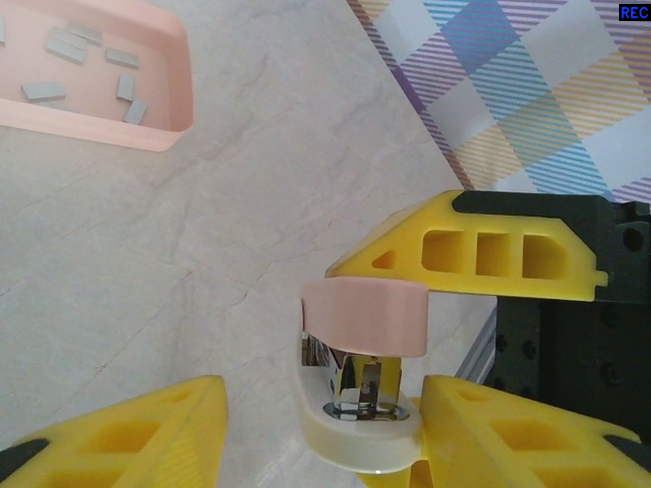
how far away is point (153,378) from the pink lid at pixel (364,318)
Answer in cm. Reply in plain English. Around 26.6 cm.
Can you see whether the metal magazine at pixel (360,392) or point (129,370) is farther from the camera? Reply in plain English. I'd go with point (129,370).
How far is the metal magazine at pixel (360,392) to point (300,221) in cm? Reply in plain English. ~35.1 cm
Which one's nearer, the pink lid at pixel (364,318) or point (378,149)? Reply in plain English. The pink lid at pixel (364,318) is closer to the camera.
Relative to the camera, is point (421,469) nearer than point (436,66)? yes
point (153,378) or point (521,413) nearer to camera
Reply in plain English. Point (521,413) is nearer the lens.
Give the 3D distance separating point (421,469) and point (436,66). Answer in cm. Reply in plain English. That's roughly 68.8 cm.
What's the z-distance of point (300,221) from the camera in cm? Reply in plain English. Somewhere near 43.3 cm.
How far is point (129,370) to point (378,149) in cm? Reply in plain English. The distance is about 41.5 cm.
